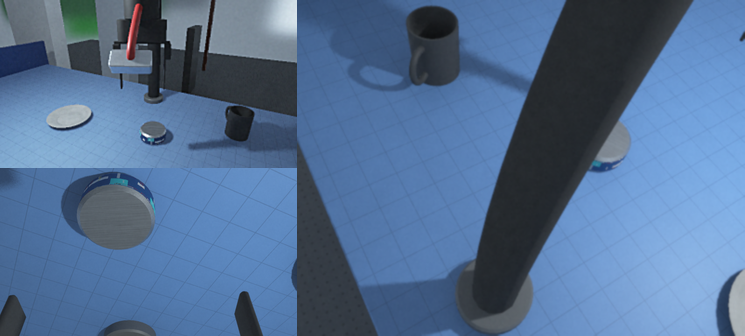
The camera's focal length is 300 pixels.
- farther from camera (the can at column 117, row 211 vs the spot at pixel column 243, row 227): the spot at pixel column 243, row 227
- the spot at pixel column 231, row 292 z-depth: 44.2 cm
- distance between the can at column 117, row 211 and the spot at pixel column 247, row 251: 18.6 cm
- dist the spot at pixel column 47, row 288 to the spot at pixel column 118, row 203: 20.7 cm
- the spot at pixel column 247, row 251 depth value: 39.2 cm
- direct distance the spot at pixel column 231, row 292–the spot at pixel column 156, row 292: 11.0 cm
